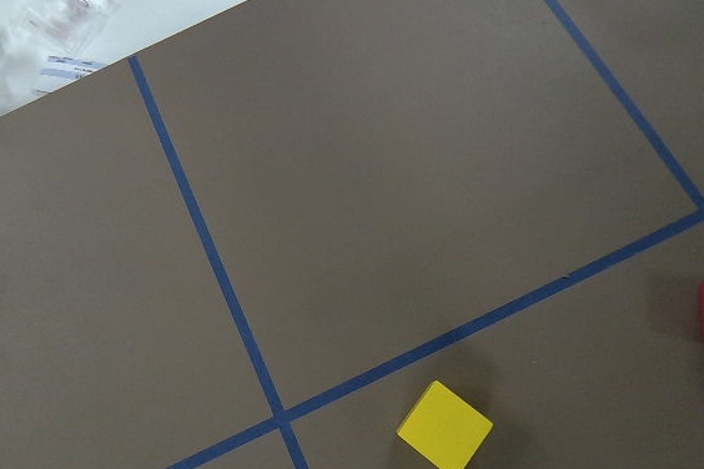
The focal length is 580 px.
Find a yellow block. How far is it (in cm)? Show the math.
Location: (444, 429)
Opposite edges: (425, 455), (465, 402)
Size in the image = √((465 - 425)² + (455 - 402)²) = 66 px
Physical size ≈ 4.8 cm
Depth = focal length · physical size / size in the image = 580 · 4.8 / 66 = 42.2 cm
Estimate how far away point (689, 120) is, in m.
0.517
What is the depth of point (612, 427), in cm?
45.5
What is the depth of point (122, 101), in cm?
59.7
